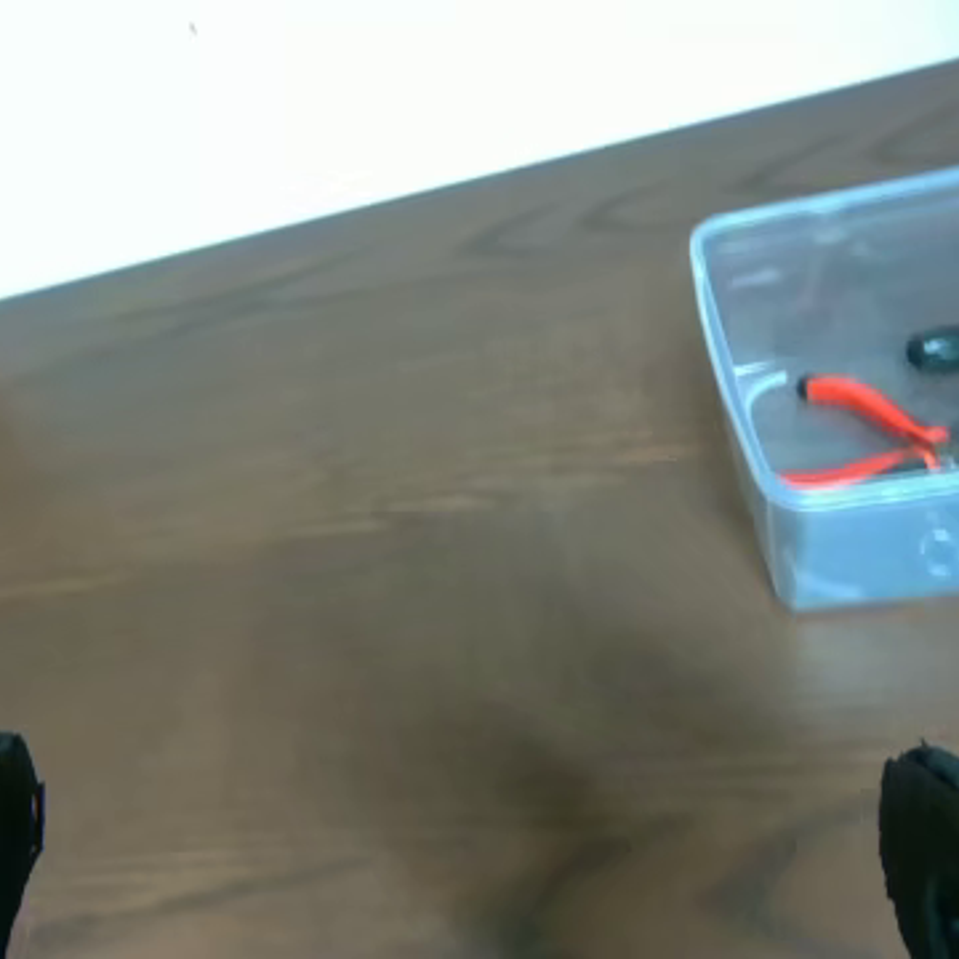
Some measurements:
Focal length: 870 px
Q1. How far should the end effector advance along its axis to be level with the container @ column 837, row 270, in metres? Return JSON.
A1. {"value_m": 0.377}

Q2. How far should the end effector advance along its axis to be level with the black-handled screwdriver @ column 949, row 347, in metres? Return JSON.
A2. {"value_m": 0.364}

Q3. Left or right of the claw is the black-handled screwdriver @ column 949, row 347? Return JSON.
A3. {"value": "right"}

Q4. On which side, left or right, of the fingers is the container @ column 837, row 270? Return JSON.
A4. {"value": "right"}

